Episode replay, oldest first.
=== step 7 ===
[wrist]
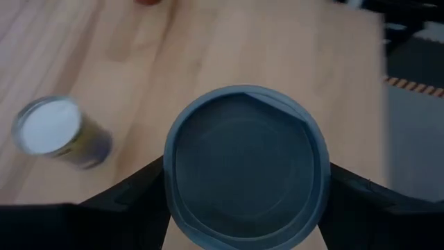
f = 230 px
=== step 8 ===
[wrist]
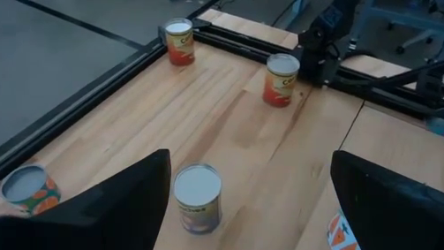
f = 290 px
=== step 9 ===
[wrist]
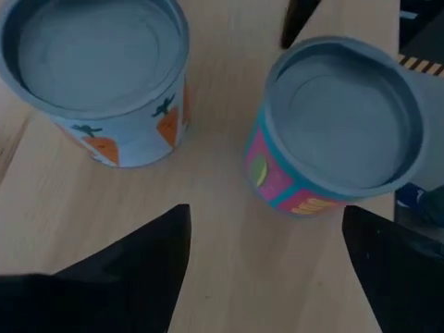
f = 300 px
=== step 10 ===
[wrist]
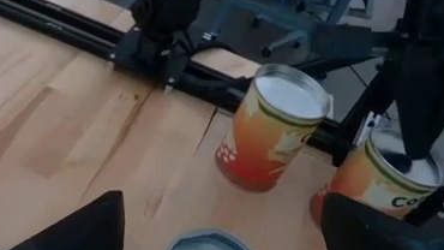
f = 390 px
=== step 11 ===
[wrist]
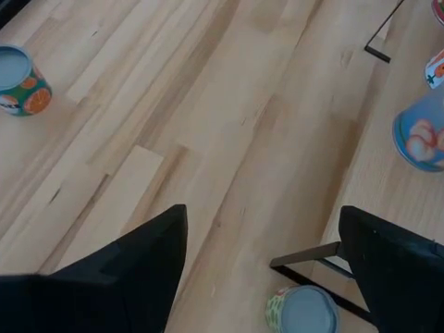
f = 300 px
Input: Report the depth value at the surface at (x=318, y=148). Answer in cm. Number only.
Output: 43.2
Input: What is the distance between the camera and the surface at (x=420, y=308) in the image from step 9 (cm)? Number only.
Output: 6.5
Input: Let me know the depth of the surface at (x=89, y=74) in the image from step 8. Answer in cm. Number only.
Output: 223.7
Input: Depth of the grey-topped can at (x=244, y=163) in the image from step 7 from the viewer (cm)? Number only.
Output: 9.8
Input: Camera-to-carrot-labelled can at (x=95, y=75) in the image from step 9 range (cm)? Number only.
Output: 11.2
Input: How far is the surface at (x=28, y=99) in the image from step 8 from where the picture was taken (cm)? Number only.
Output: 205.2
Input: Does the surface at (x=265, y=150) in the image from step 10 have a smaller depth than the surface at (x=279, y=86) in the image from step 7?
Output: Yes
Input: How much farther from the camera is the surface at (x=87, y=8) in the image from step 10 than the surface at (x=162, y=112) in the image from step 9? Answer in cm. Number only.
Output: 65.6
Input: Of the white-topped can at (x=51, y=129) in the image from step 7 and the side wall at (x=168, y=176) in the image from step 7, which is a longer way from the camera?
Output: white-topped can
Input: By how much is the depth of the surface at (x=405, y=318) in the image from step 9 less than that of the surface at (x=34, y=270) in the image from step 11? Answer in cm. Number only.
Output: 27.5
